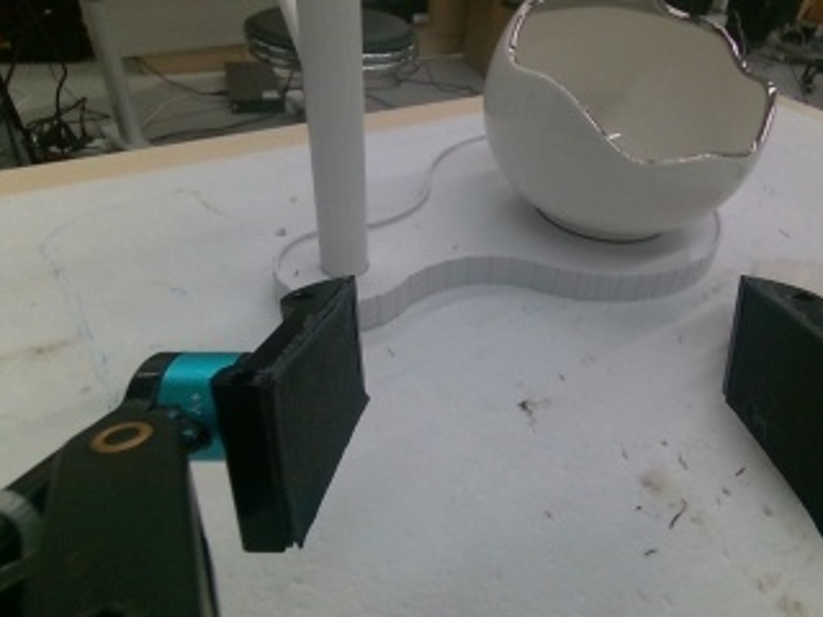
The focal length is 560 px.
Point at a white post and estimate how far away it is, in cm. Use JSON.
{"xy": [330, 39], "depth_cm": 17.9}
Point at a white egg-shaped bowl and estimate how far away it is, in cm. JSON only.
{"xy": [631, 109], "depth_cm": 31.9}
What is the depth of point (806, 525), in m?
0.180
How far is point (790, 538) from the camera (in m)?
0.176
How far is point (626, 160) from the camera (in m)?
0.224
